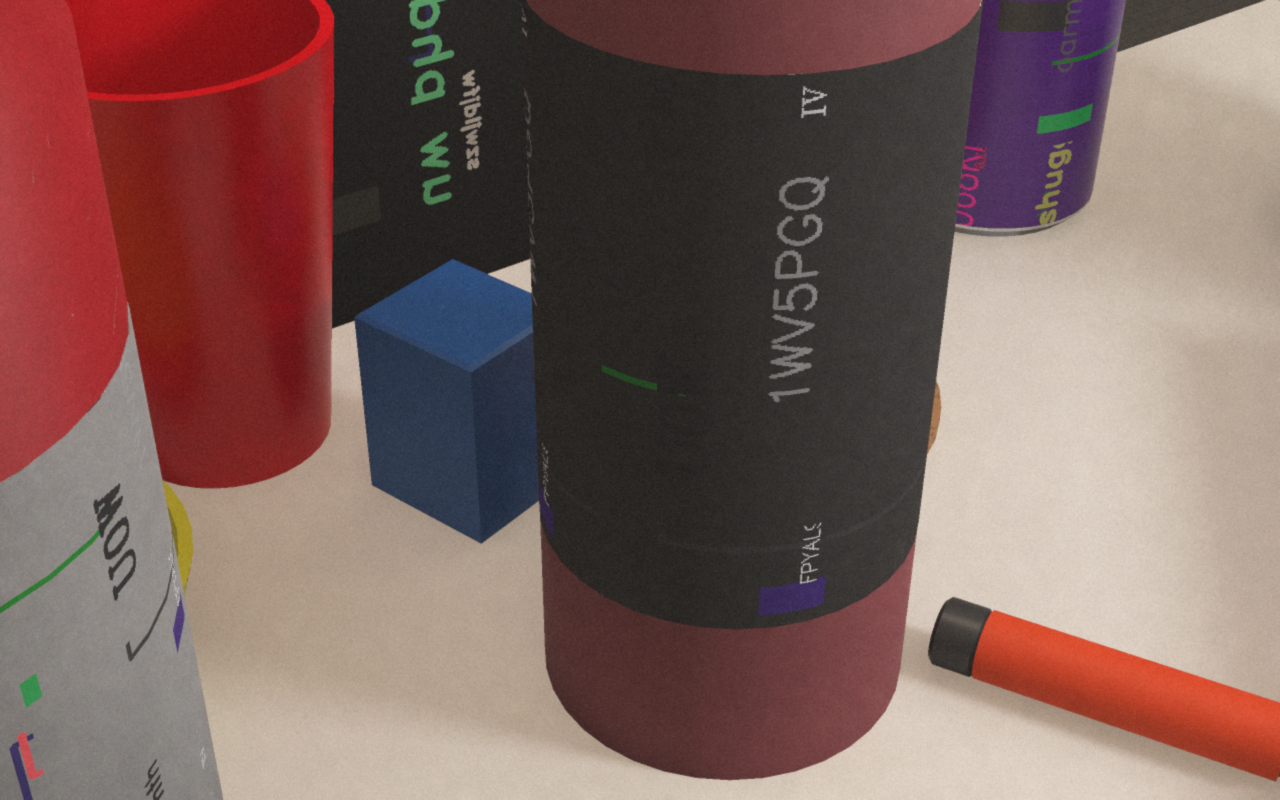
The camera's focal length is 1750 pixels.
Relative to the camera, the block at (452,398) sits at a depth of 38 cm.
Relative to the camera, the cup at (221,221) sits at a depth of 37 cm.
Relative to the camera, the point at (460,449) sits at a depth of 39 cm.
